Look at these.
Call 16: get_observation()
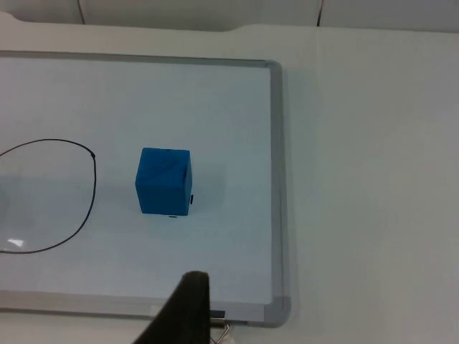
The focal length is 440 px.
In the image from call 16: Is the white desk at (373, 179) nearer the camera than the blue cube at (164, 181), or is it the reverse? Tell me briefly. Looks like the blue cube.
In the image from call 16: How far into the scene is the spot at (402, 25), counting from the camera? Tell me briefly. Maybe 70.1 cm.
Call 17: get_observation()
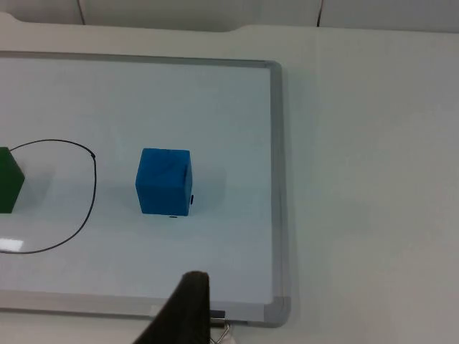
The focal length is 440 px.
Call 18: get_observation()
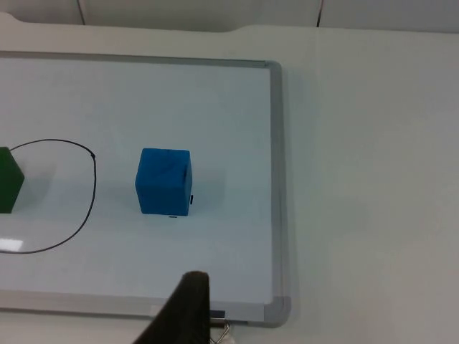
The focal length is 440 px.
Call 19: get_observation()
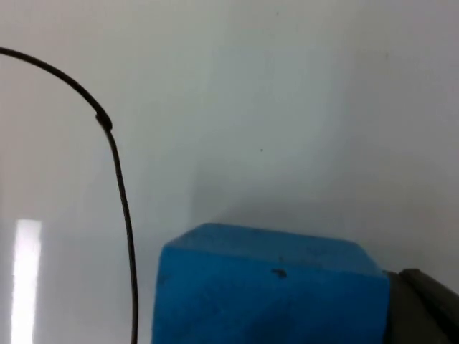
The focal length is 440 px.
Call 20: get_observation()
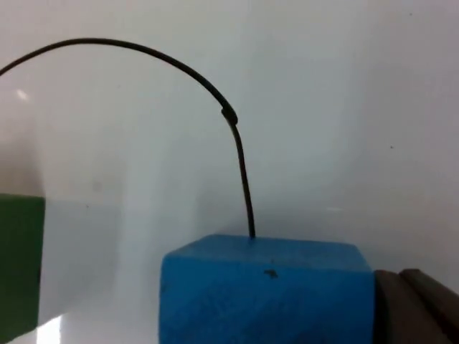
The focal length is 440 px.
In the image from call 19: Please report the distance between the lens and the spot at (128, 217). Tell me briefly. 15.6 cm.
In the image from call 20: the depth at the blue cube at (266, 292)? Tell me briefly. Depth: 10.1 cm.
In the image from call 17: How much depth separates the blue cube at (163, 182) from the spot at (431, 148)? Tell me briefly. Close to 10.6 cm.
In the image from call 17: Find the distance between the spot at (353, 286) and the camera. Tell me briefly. Around 41.4 cm.
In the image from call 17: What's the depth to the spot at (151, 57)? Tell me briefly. Around 64.4 cm.
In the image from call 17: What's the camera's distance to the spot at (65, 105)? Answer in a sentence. That's 57.5 cm.
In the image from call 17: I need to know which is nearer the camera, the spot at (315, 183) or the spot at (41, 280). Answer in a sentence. It's the spot at (41, 280).
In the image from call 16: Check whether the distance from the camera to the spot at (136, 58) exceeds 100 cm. no
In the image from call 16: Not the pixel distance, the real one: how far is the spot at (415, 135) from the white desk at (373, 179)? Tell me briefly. Roughly 9.8 cm.
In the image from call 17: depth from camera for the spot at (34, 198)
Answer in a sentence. I'd say 47.7 cm.
